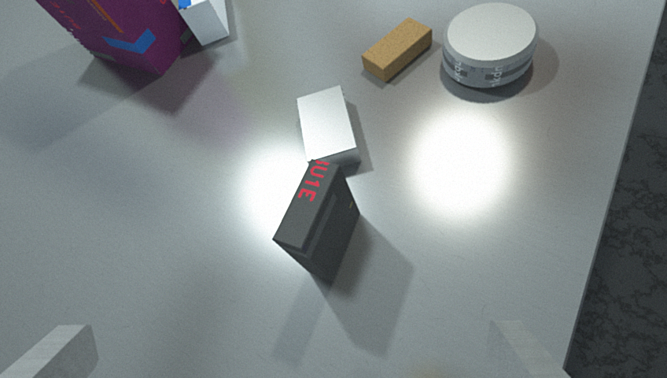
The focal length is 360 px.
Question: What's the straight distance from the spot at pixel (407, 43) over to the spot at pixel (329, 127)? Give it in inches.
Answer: About 5.0 inches

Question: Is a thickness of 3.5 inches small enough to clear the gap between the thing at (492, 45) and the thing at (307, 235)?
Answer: Yes

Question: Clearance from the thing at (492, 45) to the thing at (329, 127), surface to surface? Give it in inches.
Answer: About 4.2 inches

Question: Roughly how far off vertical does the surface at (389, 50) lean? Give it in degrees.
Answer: About 90°

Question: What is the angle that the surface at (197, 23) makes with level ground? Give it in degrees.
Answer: About 90°

